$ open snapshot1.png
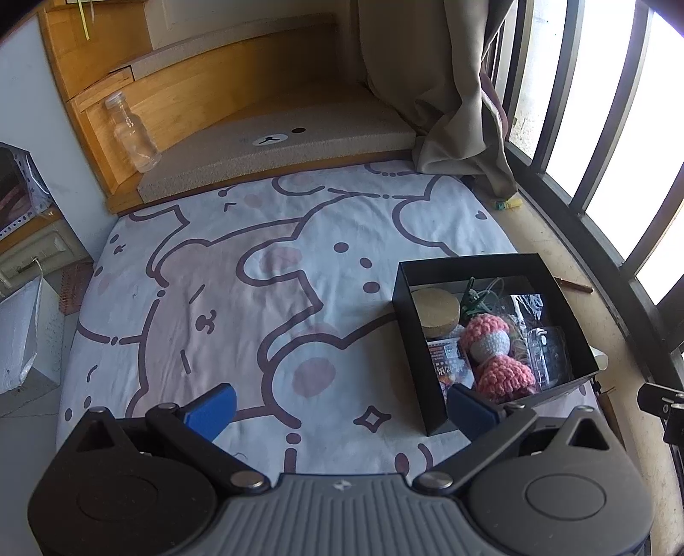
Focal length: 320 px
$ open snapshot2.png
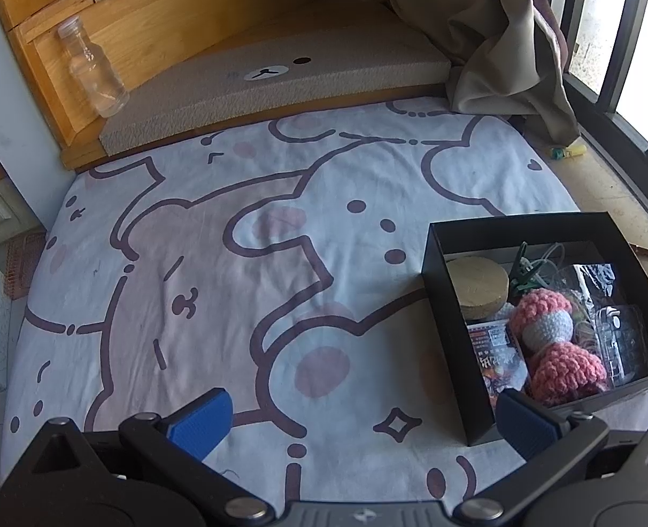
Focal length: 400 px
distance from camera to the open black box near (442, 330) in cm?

31.7 cm.

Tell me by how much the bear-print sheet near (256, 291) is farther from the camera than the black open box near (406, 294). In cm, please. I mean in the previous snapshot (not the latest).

7.5 cm.

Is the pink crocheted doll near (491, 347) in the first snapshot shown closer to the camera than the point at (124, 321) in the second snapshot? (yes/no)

Yes.

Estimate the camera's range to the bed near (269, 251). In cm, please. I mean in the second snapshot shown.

40.7 cm.

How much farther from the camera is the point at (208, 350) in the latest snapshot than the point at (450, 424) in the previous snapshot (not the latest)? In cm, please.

8.5 cm.

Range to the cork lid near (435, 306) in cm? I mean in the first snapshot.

35.0 cm.

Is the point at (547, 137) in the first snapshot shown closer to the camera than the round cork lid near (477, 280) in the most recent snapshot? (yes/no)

No.

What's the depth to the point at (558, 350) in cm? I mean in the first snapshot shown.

30.9 cm.

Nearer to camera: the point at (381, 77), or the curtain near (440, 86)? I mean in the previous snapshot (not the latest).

The curtain near (440, 86).

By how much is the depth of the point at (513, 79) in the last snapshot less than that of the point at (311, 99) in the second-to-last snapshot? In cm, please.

18.0 cm.

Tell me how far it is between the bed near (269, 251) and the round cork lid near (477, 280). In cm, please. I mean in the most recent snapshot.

20.7 cm.

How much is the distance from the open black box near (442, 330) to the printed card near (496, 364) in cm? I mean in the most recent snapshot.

5.3 cm.

